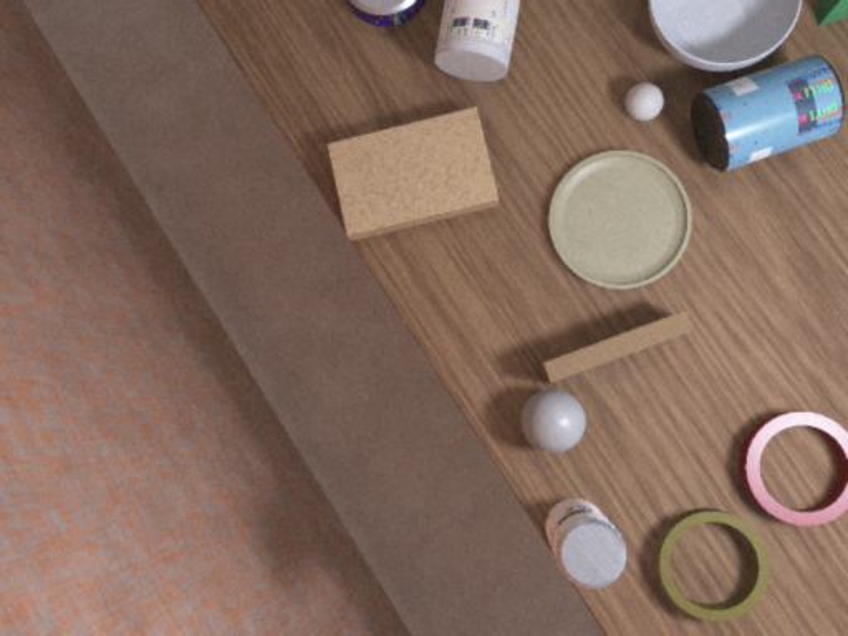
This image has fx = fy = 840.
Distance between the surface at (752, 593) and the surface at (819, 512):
91 millimetres
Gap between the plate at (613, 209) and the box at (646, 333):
35 millimetres
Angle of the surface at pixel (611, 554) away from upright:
89°
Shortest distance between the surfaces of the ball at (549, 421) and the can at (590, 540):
44 millimetres
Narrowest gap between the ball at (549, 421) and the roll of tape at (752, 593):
111 millimetres
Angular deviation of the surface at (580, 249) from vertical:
88°
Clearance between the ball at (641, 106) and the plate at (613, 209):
30 millimetres
